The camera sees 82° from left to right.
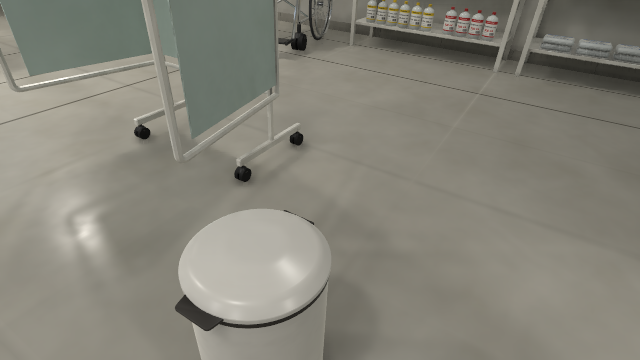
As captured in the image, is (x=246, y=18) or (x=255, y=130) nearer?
(x=246, y=18)

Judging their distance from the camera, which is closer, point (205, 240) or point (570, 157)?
point (205, 240)

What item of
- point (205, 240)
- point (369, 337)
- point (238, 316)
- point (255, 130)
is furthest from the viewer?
point (255, 130)

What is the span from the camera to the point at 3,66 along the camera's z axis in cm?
126.8

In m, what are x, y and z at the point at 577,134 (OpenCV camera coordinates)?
(1.320, -0.233, 1.894)

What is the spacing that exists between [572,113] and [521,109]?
0.28 m

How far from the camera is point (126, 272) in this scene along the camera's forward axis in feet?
3.40

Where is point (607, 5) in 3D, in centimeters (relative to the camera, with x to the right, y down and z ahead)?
(200.2, -121.5, 257.4)

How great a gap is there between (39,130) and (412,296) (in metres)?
1.79

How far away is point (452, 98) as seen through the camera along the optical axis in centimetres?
225.6

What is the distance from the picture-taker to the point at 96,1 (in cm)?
140.1

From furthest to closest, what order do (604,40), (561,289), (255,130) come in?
(604,40), (255,130), (561,289)

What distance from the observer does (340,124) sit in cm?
189.0

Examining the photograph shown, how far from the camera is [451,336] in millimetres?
906

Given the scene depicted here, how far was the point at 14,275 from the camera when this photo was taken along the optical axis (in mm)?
1012

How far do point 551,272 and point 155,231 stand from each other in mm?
1217

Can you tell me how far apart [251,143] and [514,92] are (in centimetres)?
176.3

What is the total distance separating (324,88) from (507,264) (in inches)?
61.30

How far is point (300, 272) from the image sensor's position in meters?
0.57

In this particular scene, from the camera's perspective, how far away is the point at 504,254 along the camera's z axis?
3.772ft

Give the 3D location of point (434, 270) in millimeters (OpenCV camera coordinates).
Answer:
(336, 265, 1084)

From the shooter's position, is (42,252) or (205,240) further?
(42,252)

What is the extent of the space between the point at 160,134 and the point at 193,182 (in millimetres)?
466
